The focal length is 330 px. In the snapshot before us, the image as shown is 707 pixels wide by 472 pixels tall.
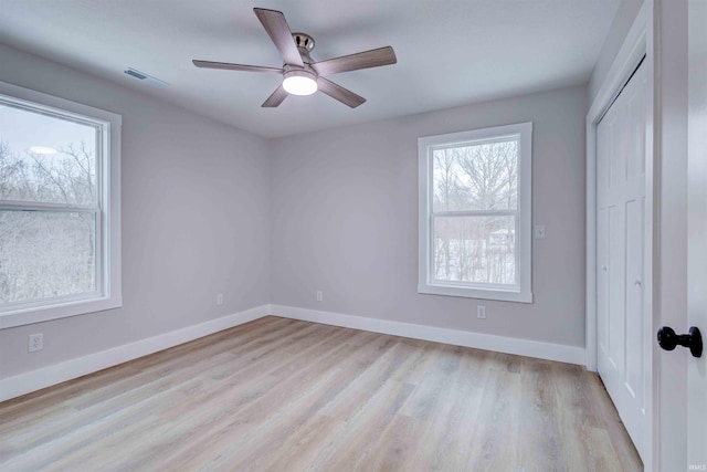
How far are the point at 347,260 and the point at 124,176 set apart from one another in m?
2.49

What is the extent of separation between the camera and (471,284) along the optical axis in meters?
3.51

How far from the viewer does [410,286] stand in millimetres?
3766

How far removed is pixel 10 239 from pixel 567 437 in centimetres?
400

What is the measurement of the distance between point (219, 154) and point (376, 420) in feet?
11.0

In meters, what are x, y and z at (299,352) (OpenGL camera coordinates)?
(-0.54, -1.16, -3.30)

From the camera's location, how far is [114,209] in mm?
2945

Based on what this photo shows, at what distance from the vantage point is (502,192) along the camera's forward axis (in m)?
3.35

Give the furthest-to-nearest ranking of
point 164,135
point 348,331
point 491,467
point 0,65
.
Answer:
point 348,331 → point 164,135 → point 0,65 → point 491,467

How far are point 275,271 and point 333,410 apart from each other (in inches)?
108

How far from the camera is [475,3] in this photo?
1.92m

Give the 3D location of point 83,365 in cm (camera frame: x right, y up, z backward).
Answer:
(-225, -108, -274)

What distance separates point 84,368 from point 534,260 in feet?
13.5

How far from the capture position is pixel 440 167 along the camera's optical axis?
3.68 m

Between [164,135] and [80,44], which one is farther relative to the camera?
[164,135]

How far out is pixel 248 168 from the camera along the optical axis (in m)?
4.38

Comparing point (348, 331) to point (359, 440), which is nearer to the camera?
point (359, 440)

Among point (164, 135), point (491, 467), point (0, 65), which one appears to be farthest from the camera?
point (164, 135)

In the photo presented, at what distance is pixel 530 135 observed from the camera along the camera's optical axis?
315 cm

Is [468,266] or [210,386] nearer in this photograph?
[210,386]

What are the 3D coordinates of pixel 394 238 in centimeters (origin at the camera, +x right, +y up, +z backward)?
(49, -3, -387)

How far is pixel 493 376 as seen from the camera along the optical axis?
9.01 ft

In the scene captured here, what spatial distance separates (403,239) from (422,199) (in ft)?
1.65
